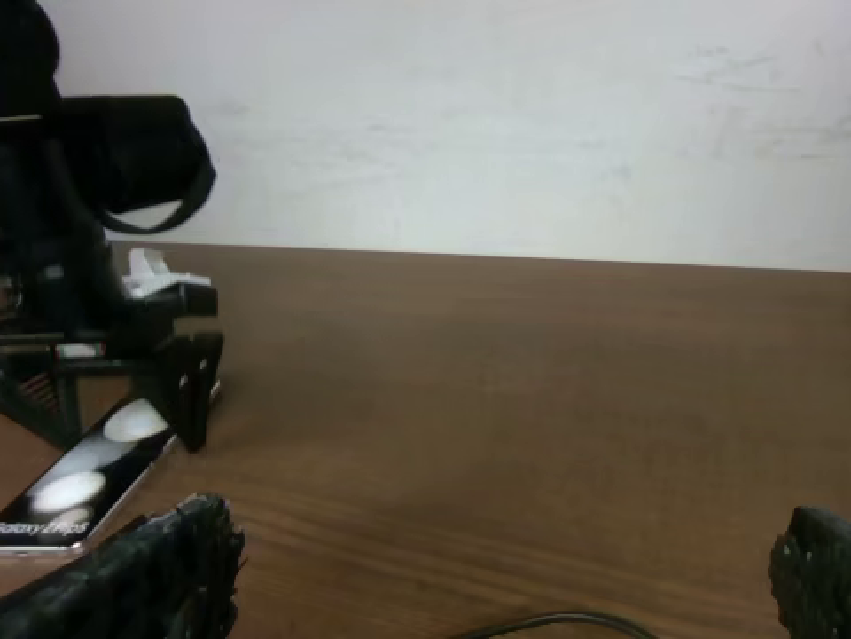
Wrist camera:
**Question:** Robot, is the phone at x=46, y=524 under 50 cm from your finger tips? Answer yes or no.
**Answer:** yes

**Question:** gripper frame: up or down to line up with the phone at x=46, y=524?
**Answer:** down

